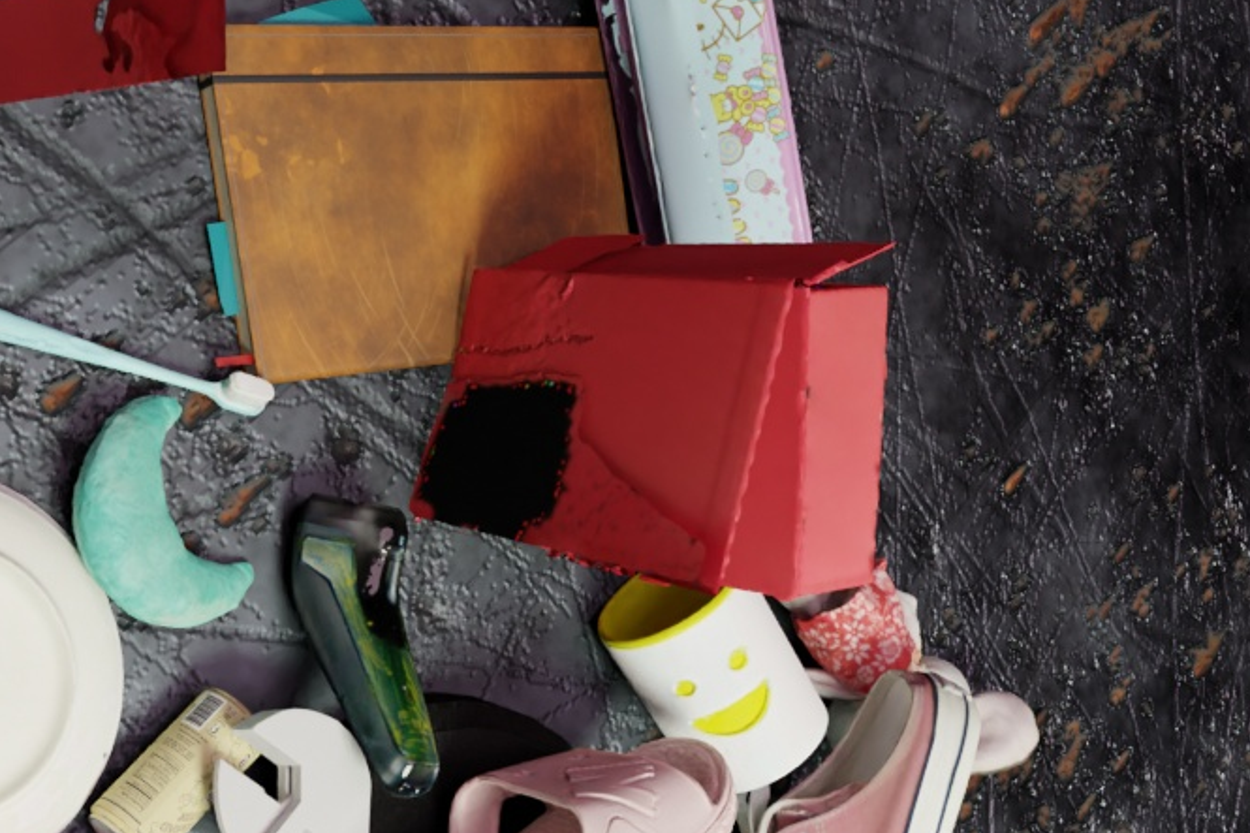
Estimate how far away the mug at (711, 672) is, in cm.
90.2
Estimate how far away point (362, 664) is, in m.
0.755
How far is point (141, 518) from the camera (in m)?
0.744
